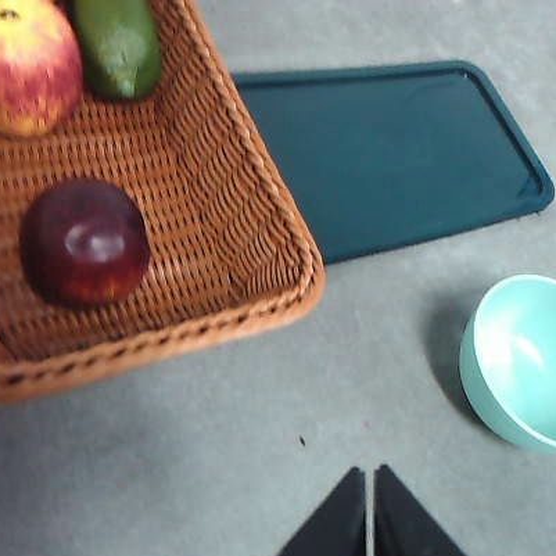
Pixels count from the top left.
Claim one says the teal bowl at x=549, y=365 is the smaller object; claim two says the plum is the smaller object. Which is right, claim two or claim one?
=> claim two
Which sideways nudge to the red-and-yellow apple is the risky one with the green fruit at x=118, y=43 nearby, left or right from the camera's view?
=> right
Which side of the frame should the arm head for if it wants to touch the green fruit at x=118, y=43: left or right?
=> left
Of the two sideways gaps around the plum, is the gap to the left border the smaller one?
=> yes
